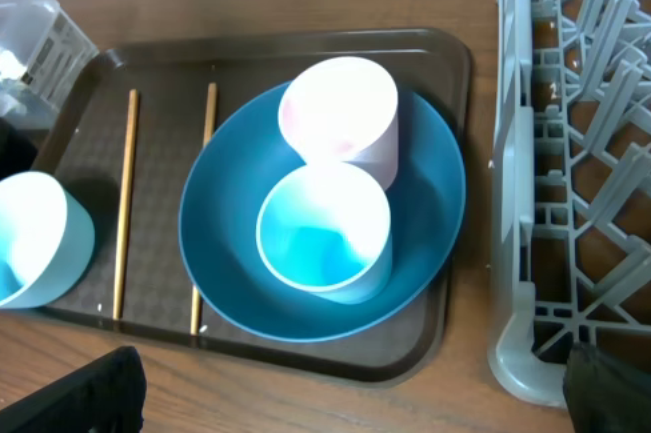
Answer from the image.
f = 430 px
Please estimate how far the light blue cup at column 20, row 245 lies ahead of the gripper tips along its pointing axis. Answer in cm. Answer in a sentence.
Counting only the direction the gripper points, the light blue cup at column 20, row 245 is ahead of the jaw tips by 27.6 cm.

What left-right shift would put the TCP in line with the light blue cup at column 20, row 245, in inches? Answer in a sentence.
The TCP must translate sideways to align with the light blue cup at column 20, row 245, by 11.8 in to the left.

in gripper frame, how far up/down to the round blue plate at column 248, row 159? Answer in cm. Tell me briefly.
Shift 2.6 cm down.

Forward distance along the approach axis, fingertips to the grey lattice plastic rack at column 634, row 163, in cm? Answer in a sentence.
The gripper's remaining advance to be level with the grey lattice plastic rack at column 634, row 163 is 15.5 cm.

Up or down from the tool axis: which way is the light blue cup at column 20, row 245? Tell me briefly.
You'd move down.

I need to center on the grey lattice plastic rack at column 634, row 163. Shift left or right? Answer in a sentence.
To line up with the grey lattice plastic rack at column 634, row 163, the gripper must shift right.

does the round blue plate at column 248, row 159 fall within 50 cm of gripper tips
Yes.

